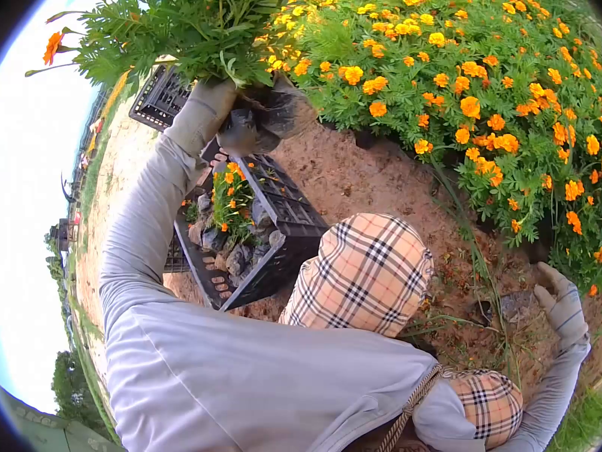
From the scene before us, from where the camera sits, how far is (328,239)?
34.3cm

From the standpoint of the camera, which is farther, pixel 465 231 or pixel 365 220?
pixel 465 231

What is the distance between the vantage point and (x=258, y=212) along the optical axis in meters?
0.63

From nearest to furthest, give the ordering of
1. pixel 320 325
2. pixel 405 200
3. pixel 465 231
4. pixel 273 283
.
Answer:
pixel 320 325 → pixel 465 231 → pixel 405 200 → pixel 273 283

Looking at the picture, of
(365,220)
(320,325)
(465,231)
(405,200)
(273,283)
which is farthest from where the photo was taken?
(273,283)

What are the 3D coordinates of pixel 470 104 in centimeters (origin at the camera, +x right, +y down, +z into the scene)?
(29.3, -21.9, 28.5)

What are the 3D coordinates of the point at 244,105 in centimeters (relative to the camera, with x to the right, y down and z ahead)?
(-6.7, -13.8, 23.7)

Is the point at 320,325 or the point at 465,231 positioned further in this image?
the point at 465,231

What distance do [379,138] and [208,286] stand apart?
27.91 inches

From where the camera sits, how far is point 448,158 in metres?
0.44

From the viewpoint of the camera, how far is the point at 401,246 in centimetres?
25.3

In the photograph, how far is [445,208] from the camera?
21.45 inches

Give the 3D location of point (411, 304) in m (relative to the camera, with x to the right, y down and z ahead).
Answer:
(0.149, 0.105, 0.275)

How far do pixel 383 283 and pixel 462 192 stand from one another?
18.56 inches

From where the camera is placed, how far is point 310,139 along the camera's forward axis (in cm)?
81.4

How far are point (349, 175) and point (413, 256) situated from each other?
0.50m

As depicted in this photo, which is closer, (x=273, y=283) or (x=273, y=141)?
(x=273, y=141)

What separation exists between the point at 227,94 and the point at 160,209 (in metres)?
0.15

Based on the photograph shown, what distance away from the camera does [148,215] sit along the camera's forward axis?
0.22 metres

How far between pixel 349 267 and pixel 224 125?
9.13 inches

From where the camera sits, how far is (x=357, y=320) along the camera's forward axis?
0.29m

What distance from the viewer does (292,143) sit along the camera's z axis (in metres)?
0.86

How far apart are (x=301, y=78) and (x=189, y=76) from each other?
0.46 meters
